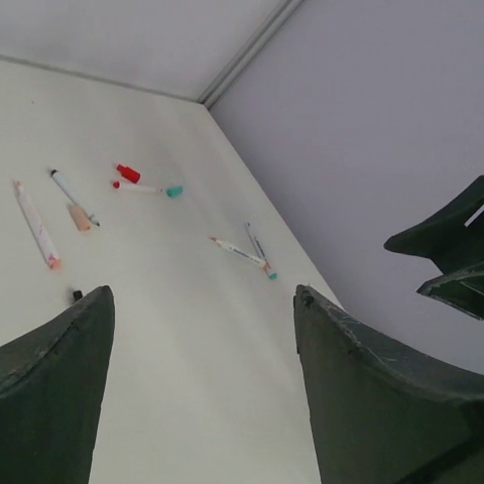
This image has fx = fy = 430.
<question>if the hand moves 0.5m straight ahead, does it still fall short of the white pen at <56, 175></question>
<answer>no</answer>
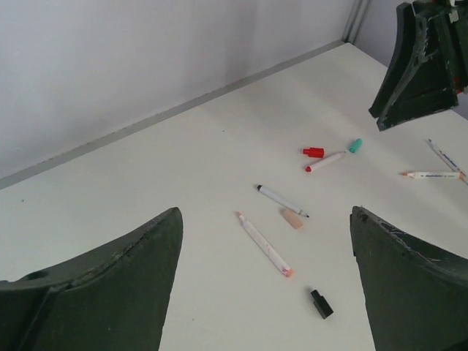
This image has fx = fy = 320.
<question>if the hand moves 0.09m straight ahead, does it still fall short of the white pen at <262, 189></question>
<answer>yes</answer>
